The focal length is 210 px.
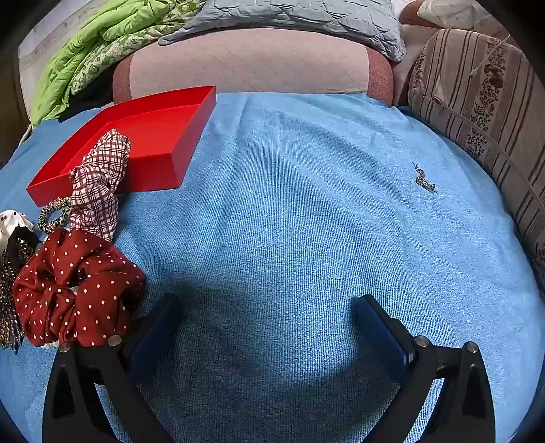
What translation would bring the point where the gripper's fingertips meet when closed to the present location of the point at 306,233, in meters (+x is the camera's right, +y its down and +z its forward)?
(0.023, -0.037, 0.003)

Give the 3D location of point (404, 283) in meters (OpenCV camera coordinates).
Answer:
(0.084, 0.030, 0.108)

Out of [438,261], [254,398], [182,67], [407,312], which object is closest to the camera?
[254,398]

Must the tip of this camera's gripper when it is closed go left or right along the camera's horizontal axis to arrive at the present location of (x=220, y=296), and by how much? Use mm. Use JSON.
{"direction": "left", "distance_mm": 26}

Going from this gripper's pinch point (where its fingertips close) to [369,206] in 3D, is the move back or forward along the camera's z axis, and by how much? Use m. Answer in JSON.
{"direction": "forward", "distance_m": 0.021}

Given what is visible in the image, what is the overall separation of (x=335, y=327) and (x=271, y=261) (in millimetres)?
51

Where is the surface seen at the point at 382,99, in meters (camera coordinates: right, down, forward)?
(0.304, -0.364, 0.412)

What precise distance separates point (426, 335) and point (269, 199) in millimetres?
141

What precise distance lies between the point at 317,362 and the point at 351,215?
10.2cm

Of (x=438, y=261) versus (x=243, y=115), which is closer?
(x=438, y=261)

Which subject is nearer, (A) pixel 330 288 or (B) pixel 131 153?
(A) pixel 330 288

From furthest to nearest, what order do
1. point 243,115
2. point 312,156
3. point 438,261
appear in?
point 243,115
point 312,156
point 438,261

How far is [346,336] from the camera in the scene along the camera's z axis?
0.09 m

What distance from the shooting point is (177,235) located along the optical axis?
0.13 metres

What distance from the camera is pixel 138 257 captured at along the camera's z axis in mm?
114

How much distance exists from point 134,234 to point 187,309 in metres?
0.07

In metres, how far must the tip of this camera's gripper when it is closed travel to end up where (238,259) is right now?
0.03

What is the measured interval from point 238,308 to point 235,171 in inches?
4.67

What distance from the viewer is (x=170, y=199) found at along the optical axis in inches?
5.89

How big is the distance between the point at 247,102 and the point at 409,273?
0.34m

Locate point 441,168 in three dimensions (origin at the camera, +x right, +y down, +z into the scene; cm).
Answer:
(25.1, -9.7, 21.5)

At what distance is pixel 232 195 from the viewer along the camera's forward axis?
154 millimetres

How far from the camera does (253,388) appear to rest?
2.97 inches

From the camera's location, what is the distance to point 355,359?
0.275ft

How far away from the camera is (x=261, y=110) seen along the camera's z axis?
27.3 centimetres

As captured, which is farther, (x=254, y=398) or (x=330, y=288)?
(x=330, y=288)

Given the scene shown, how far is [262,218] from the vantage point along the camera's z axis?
139 millimetres
